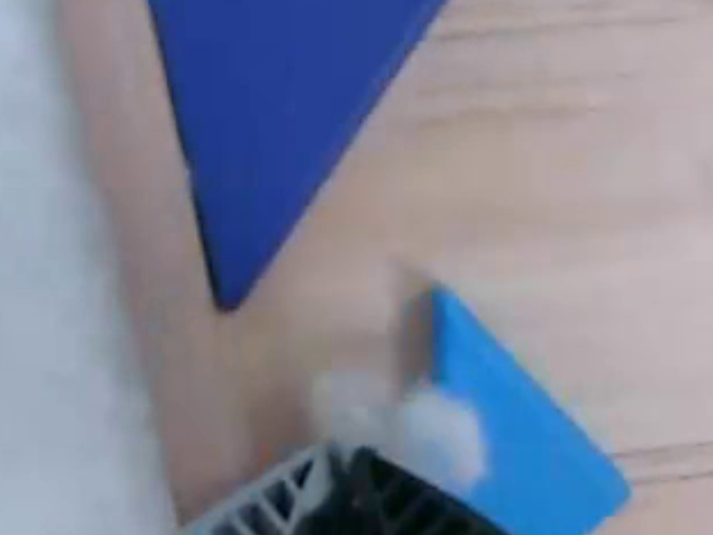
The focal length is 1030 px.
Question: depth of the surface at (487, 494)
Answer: 13.0 centimeters

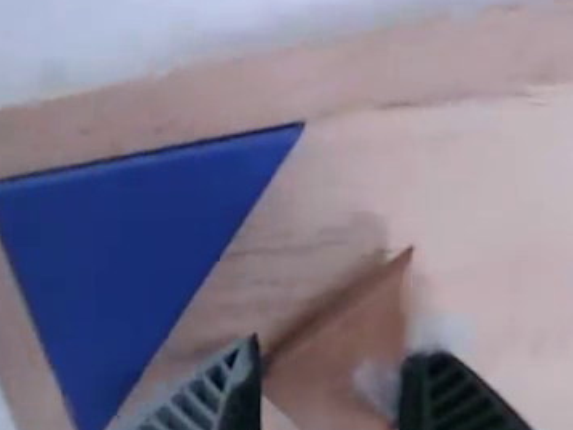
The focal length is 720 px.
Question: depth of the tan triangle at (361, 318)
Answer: 11.7 centimeters

